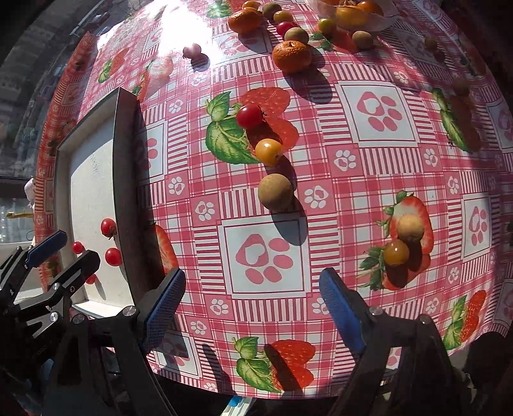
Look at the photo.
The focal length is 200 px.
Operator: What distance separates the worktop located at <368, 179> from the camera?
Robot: Approx. 14.2 cm.
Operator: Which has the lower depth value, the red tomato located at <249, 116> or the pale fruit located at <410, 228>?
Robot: The pale fruit.
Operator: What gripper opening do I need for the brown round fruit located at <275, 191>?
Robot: Approx. 2.6 cm.
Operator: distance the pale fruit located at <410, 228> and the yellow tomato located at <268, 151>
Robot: Approx. 12.6 cm.
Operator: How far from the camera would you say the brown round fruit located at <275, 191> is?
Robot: Approx. 13.8 cm.
